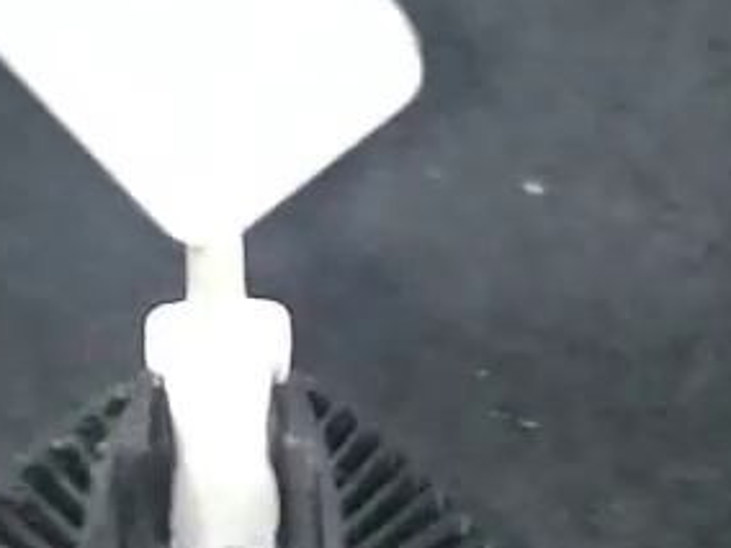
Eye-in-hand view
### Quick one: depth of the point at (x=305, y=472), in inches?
4.6 inches.

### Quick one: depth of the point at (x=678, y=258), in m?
0.145 meters.

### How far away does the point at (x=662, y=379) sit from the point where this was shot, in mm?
154 millimeters.

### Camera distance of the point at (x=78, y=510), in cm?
10.5 centimeters.

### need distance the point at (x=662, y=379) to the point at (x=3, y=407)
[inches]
3.4 inches.

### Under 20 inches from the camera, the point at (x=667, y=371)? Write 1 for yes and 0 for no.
1

